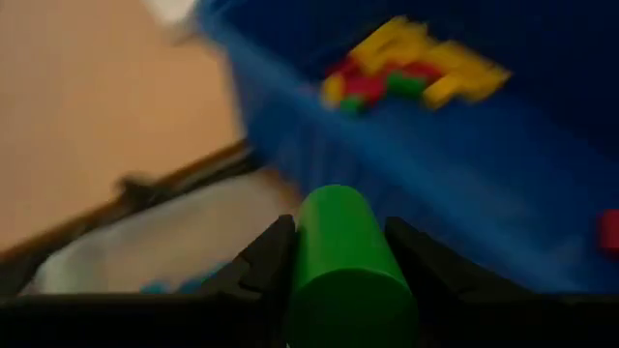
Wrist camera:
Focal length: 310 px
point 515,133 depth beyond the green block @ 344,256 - 424 millimeters.
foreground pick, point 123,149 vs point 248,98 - Point 248,98.
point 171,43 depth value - 645 millimeters.
